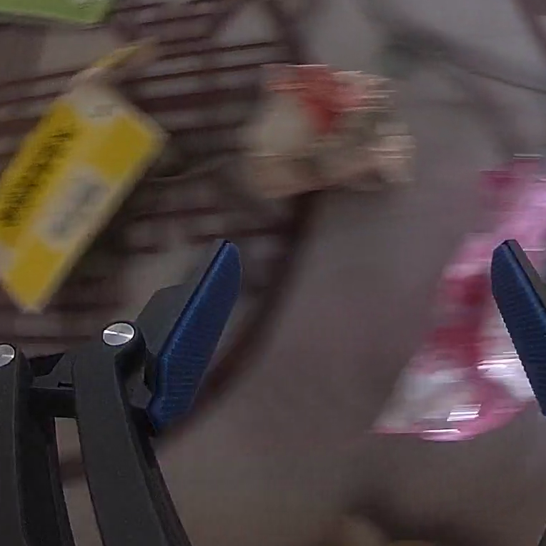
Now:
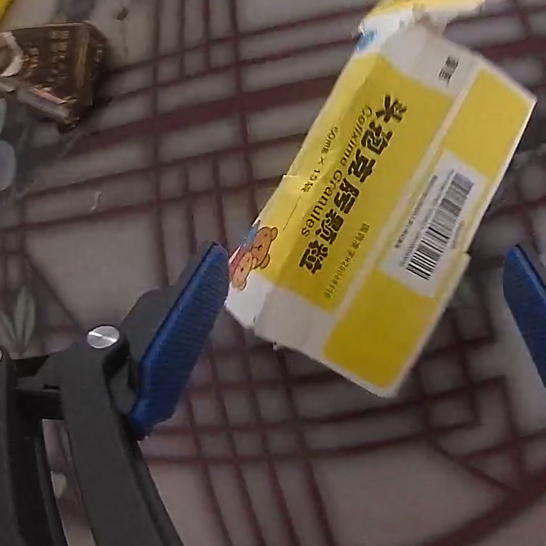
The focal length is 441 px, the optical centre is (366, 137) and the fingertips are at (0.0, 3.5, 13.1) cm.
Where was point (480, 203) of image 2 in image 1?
[102, 201]
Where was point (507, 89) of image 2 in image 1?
[139, 129]
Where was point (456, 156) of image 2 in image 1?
[96, 171]
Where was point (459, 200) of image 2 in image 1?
[90, 198]
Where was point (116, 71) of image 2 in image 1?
out of view
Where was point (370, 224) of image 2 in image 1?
[38, 205]
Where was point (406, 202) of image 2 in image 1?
[60, 195]
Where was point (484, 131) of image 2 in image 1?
[116, 154]
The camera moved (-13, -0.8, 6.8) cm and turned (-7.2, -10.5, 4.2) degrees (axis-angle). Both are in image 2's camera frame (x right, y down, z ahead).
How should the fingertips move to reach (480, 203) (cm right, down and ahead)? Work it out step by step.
Same point in image 1: (102, 201)
Lens distortion: too large to triangulate
Depth ≈ 14.1 cm
Right of the camera ≈ 3.8 cm
Down from the camera ≈ 2.2 cm
Offset = (right, down, depth) - fingertips = (3.8, 2.2, 14.1) - (0.0, 3.5, 13.1) = (3.8, -1.3, 1.0) cm
Would the fingertips close on that exact spot? maybe
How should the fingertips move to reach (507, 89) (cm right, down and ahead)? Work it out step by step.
Same point in image 1: (139, 129)
Lens distortion: too large to triangulate
Depth ≈ 15.3 cm
Right of the camera ≈ 5.1 cm
Down from the camera ≈ -1.7 cm
Offset = (right, down, depth) - fingertips = (5.1, -1.7, 15.3) - (0.0, 3.5, 13.1) = (5.1, -5.2, 2.2) cm
Would the fingertips close on that exact spot? no
